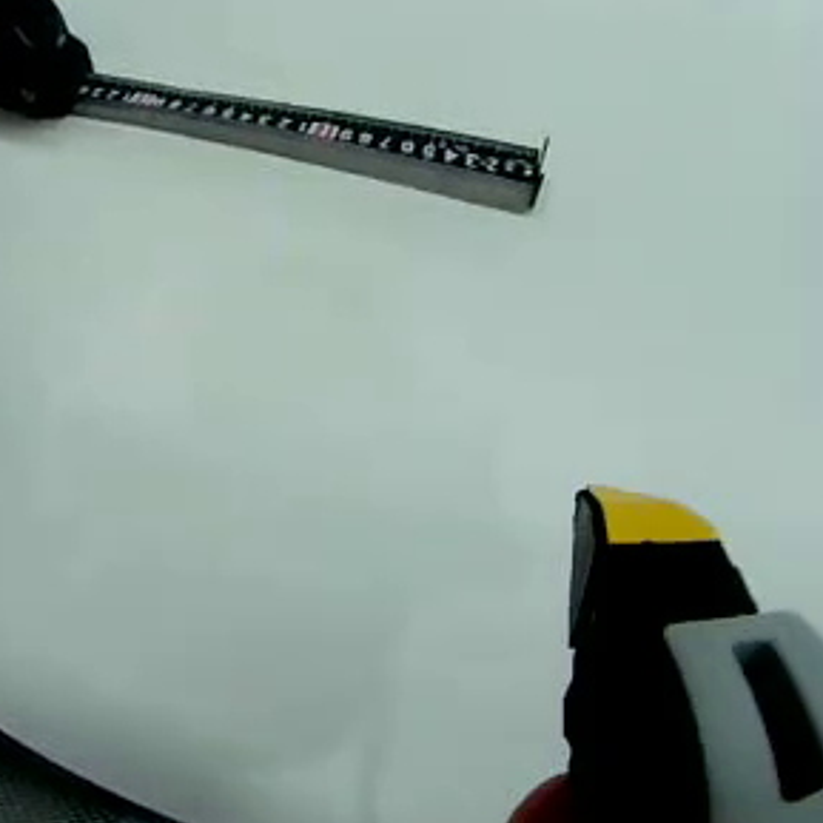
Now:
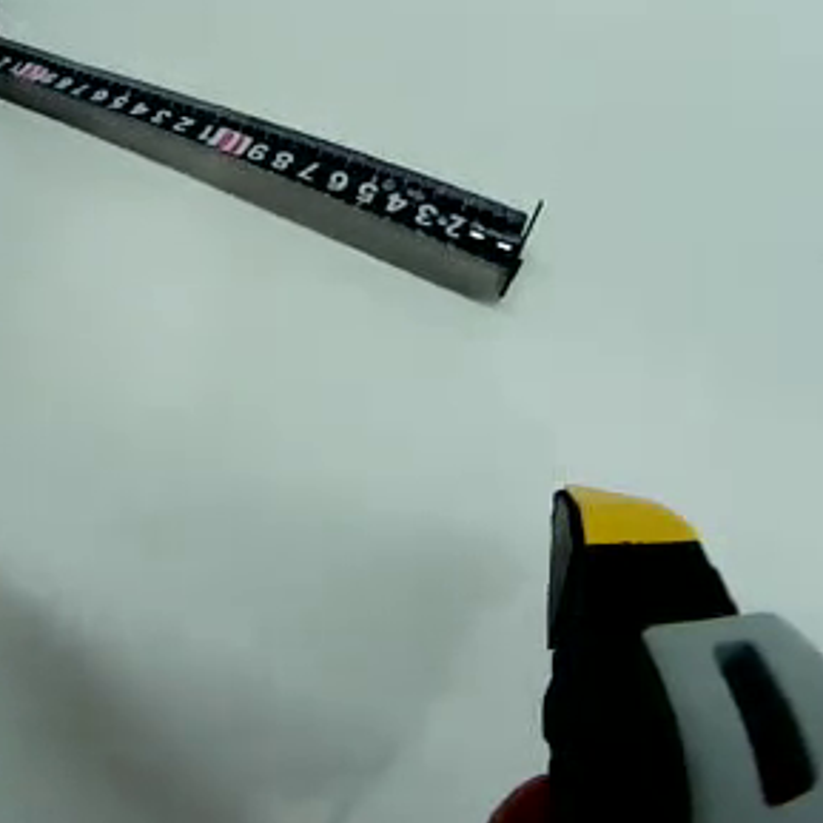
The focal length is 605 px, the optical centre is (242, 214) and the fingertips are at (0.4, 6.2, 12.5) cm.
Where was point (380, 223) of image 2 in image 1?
[436, 170]
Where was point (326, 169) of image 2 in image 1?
[397, 140]
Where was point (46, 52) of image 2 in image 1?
[152, 82]
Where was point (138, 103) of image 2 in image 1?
[242, 113]
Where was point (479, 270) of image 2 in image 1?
[511, 191]
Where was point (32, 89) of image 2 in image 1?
[144, 112]
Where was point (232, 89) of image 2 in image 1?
[306, 98]
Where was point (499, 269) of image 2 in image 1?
[528, 186]
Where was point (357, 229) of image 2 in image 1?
[415, 176]
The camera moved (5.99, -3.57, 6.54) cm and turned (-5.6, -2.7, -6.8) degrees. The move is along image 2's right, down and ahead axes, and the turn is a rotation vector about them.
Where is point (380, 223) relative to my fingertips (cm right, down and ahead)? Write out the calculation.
Match in image 1: (436, 170)
Lens distortion: too large to triangulate
Depth ≈ 18.1 cm
Right of the camera = (x − centre x) × depth / focal length = (380 − 242) × 18.1 / 605 = 4.1 cm
Down from the camera = (y − centre y) × depth / focal length = (223 − 214) × 18.1 / 605 = 0.3 cm
From the fingertips = (right, down, depth) − fingertips = (4.1, 0.3, 18.1) − (0.4, 6.2, 12.5) = (3.7, -5.9, 5.6) cm
Between the fingers? no
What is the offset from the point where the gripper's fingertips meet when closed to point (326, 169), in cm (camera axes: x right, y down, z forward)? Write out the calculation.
Match in image 1: (397, 140)
Lens distortion: small
With the camera's turn undone = (397, 140) rotated by (5.6, 2.7, 6.8) degrees = (442, 99)
Parallax in x = 442 − 326 = 116 px
Pixels from centre = 442 − 242 = 200 px
Depth = (focal length × move right − pixels from centre × move ahead) / parallax = (605 × 5.99 − 200 × 6.54) / 116 = (3623.95 − 1308) / 116 = 2315.95 / 116 = 20.0 cm
Right of the camera = (x − centre x) × depth / focal length = (326 − 242) × 20.0 / 605 = 2.8 cm
Down from the camera = (y − centre y) × depth / focal length = (169 − 214) × 20.0 / 605 = -1.5 cm
From the fingertips = (right, down, depth) − fingertips = (2.8, -1.5, 20.0) − (0.4, 6.2, 12.5) = (2.4, -7.7, 7.5) cm
Between the fingers? no
